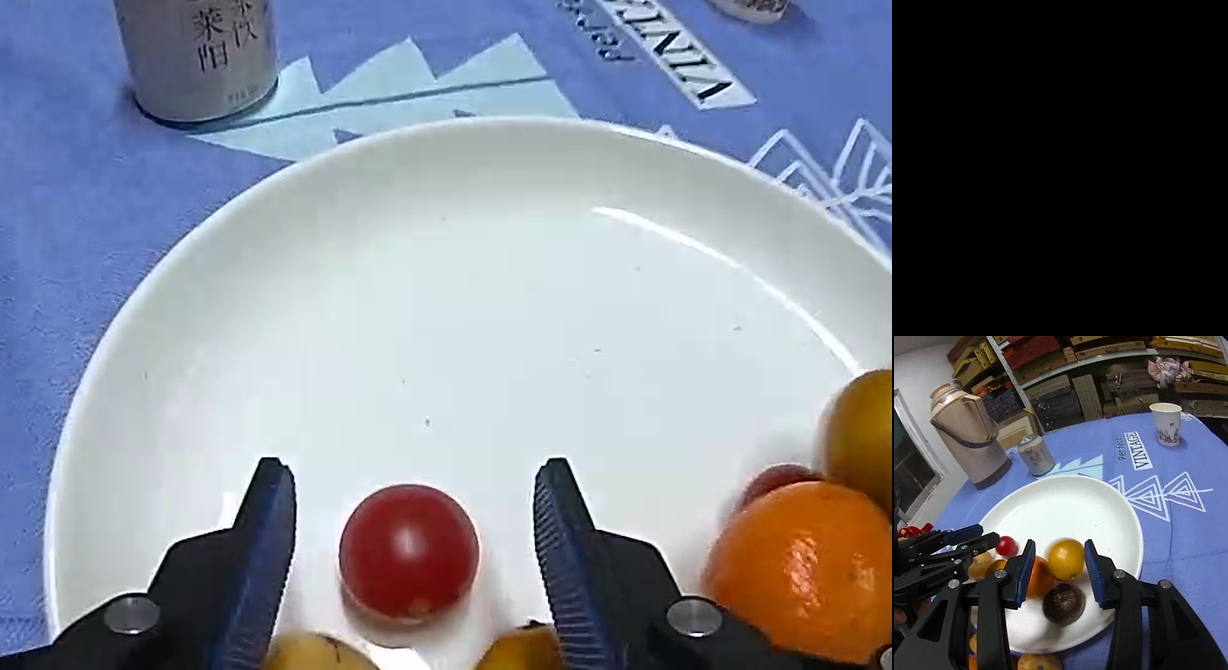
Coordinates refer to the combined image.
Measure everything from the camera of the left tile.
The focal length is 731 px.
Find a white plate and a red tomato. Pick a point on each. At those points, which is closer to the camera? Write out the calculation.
White plate: at (533, 222), depth ≈ 23.6 cm
Red tomato: at (410, 551), depth ≈ 14.3 cm
Comparison: 14.3 < 23.6
Answer: red tomato
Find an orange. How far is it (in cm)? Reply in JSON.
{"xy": [811, 569], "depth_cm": 11.6}
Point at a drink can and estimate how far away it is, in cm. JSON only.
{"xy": [194, 2], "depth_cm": 24.8}
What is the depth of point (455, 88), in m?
0.312
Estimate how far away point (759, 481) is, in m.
0.170
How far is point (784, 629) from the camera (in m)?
0.113
